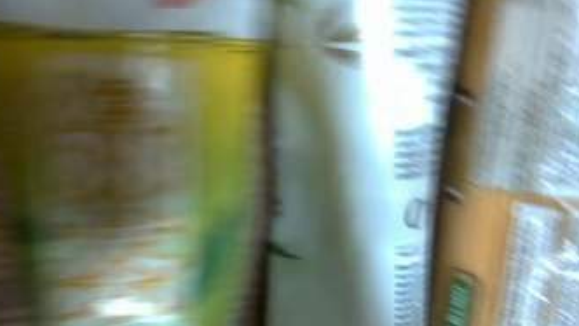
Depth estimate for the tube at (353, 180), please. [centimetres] 12 cm
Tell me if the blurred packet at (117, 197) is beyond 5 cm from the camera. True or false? true
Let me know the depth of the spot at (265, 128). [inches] 5 in
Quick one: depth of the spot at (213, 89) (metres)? 0.11 m
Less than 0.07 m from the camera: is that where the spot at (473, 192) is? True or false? false
